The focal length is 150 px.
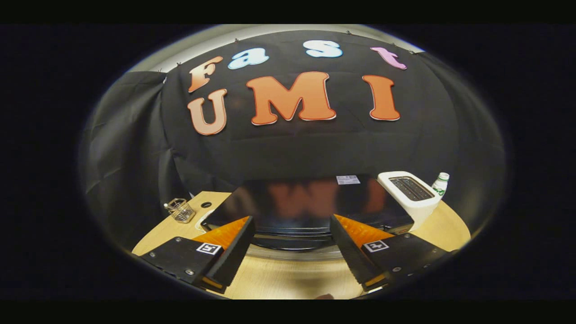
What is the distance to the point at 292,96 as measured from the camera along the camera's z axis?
2.009 feet

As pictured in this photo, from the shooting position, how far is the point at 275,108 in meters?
0.650

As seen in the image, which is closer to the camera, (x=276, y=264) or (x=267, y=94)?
(x=276, y=264)

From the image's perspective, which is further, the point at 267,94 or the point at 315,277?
the point at 267,94

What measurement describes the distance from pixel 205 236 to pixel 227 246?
2.6cm

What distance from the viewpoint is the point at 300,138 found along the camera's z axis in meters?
0.685

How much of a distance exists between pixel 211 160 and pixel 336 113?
2.586 feet

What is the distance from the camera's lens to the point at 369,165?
66.5 centimetres

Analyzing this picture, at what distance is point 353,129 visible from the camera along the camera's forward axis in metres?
0.623

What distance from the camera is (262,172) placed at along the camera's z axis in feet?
2.640

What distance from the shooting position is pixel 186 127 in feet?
2.575

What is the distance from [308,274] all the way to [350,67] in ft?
3.026

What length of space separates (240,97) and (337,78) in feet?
1.634

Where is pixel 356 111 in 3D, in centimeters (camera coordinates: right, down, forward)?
(29.7, -29.7, 59.0)

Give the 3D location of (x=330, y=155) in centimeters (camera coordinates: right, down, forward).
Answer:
(18.8, -6.6, 69.1)

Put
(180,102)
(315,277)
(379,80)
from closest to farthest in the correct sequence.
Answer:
(315,277)
(379,80)
(180,102)

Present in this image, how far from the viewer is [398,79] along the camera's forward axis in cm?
47.9

